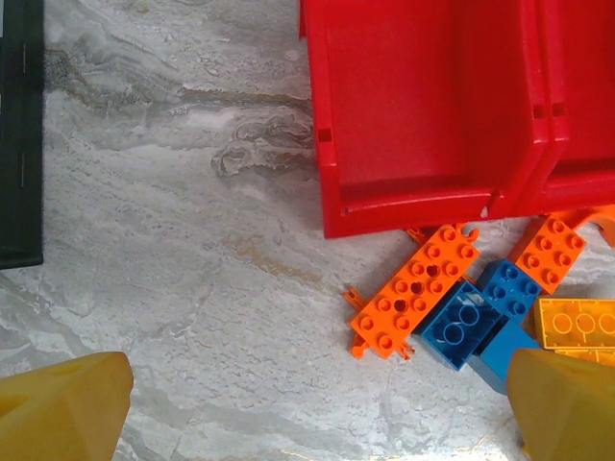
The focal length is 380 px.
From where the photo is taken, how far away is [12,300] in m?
0.238

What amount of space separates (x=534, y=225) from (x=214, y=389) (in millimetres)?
247

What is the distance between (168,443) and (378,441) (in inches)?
5.12

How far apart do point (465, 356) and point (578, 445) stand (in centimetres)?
16.6

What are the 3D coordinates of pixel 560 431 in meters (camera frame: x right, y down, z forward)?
(0.049, 0.040, 0.074)

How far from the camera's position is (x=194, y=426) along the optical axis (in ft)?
0.758

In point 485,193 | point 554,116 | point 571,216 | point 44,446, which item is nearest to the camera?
point 44,446

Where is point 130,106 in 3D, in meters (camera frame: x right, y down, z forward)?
(-0.132, -0.091, 0.272)

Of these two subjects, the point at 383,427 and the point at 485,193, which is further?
the point at 383,427

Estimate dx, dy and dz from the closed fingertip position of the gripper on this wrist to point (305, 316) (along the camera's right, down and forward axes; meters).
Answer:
(-0.006, 0.022, 0.158)

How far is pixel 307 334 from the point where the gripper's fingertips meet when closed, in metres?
0.159

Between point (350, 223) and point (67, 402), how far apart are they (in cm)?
16.6

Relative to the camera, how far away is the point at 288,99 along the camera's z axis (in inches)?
11.15

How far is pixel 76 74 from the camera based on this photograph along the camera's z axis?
274mm

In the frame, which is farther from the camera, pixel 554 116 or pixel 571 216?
pixel 571 216

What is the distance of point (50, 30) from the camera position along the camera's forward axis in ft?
0.918

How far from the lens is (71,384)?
2.89 inches

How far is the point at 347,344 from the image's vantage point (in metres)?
0.249

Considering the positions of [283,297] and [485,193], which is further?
[283,297]

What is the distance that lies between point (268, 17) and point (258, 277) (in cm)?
20.5

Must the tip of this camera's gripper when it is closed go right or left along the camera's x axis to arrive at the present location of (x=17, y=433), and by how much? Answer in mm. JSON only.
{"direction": "left", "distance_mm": 49}

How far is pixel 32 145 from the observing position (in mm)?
247

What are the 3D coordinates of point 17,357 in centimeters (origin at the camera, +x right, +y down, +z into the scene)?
(-18.3, 7.8, 23.1)

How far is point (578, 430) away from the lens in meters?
0.069

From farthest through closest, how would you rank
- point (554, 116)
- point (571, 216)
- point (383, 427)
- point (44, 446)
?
point (571, 216)
point (383, 427)
point (554, 116)
point (44, 446)

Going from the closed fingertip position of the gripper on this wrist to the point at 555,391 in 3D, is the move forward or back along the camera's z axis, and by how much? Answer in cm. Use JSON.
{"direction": "back", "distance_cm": 1.8}

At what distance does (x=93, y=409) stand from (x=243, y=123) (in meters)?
0.229
